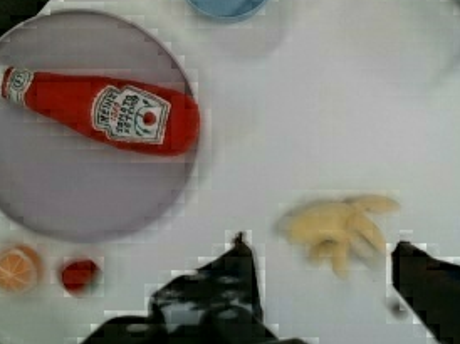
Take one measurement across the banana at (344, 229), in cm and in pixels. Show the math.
True span ≈ 11.4 cm
Opposite edges: (308, 253), (391, 199)
Span in pixels = √((391 − 308)² + (253 − 199)²) = 99 px
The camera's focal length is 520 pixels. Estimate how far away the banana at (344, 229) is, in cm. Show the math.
Distance from the camera = focal length × true span ÷ span in pixels = 520 × 11.4 ÷ 99 = 59.9 cm
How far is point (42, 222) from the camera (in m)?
0.586
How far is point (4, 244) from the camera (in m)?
0.587
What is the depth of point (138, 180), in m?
0.584
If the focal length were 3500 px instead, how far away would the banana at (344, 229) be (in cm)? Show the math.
Distance from the camera = focal length × true span ÷ span in pixels = 3500 × 11.4 ÷ 99 = 403.0 cm
